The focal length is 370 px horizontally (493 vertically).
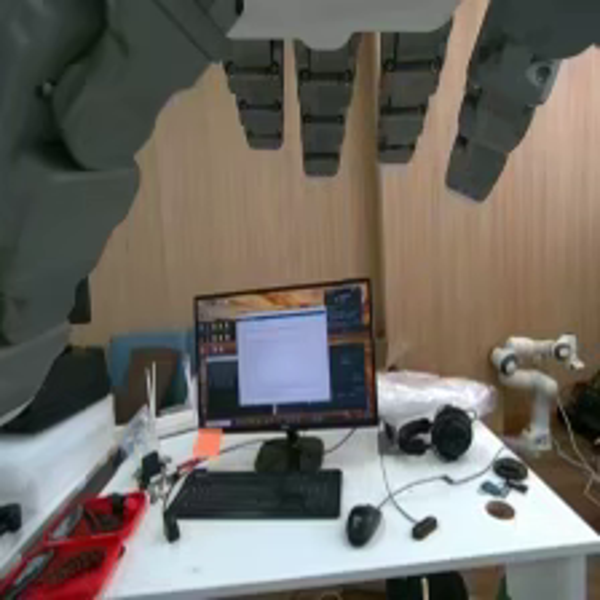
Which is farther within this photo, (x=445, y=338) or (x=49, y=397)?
(x=445, y=338)

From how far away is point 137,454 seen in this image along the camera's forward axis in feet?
3.72

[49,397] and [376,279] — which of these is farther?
[376,279]

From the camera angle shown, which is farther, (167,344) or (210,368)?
(167,344)

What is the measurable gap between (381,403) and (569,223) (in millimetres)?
2265

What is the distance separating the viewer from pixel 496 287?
2.55 meters

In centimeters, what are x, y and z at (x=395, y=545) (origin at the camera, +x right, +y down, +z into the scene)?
(19.1, 38.9, 76.5)

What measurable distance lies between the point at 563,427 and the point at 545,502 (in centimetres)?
241.6

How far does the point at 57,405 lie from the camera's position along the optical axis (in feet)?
3.56

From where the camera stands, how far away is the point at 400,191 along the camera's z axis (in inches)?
97.10

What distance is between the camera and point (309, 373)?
107.2 cm

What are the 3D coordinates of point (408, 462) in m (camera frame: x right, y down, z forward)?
(0.294, 0.347, 1.030)

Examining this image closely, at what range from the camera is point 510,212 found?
2.52 m

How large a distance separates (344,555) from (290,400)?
1.273ft

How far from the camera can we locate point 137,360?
243.9 centimetres

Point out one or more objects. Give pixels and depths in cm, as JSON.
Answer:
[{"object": "monitor", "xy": [287, 354], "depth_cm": 108.3}]

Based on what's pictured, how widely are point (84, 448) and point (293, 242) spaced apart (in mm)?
1742

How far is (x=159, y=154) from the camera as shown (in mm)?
2584
